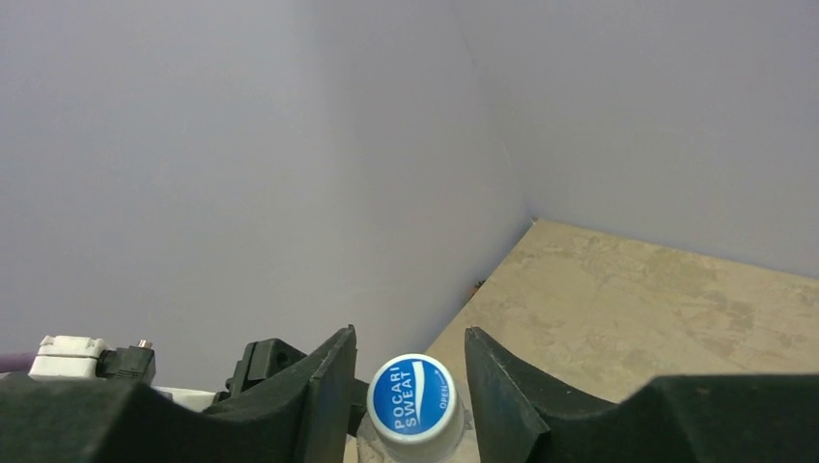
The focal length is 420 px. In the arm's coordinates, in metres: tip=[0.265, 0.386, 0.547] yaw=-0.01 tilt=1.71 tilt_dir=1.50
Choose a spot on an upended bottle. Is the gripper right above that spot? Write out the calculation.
Upended bottle: pixel (416, 429)
Spot straight below the gripper: (418, 350)
Offset right in the image ≈ -0.004 m
Offset up in the image ≈ -0.024 m
Image right, in the arm's axes = (cos(yaw), sin(yaw)) = (cos(-0.01), sin(-0.01)) = (1.000, -0.010)
Image up, in the arm's axes = (-sin(yaw), cos(yaw)) = (0.010, 1.000)
Move = offset right * image right + offset up * image up = -0.004 * (1.000, -0.010) + (-0.024) * (0.010, 1.000) = (-0.004, -0.024) m
New position = tip + move = (0.265, 0.386) + (-0.004, -0.024) = (0.261, 0.362) m
Distance to move = sqrt((-0.004)^2 + (-0.024)^2) = 0.024 m
Lined up (within 0.02 m)? 0.024 >= 0.02, so no
